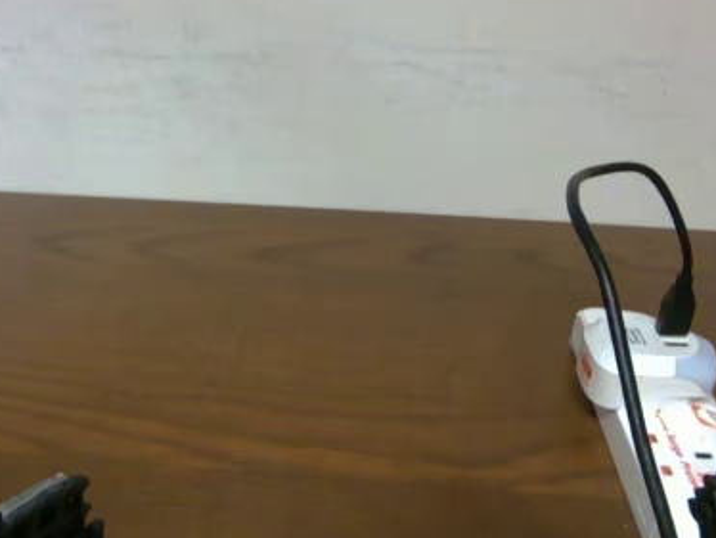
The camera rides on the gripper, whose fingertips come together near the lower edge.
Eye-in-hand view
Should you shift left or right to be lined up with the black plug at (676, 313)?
right

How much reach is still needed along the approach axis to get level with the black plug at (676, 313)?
23.2 cm

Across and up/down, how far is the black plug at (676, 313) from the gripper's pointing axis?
16.0 cm to the right, 7.5 cm down

